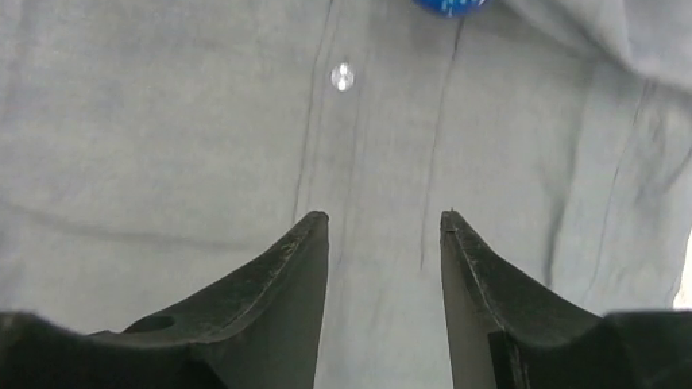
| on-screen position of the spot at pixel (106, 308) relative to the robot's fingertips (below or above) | below |
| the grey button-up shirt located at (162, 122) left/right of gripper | left |
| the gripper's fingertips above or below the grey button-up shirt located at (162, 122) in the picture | below |
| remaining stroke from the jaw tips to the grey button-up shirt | 3.3in |
